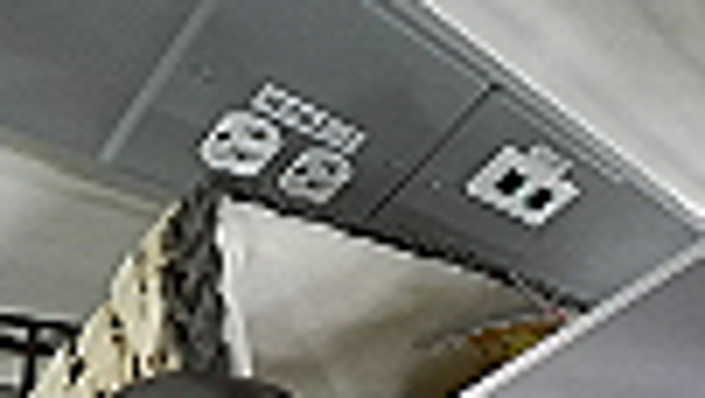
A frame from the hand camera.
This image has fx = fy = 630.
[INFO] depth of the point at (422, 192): 33.5 centimetres
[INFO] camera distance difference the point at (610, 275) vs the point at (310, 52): 17.8 centimetres
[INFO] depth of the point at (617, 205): 38.4 centimetres
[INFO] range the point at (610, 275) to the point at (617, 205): 8.2 centimetres
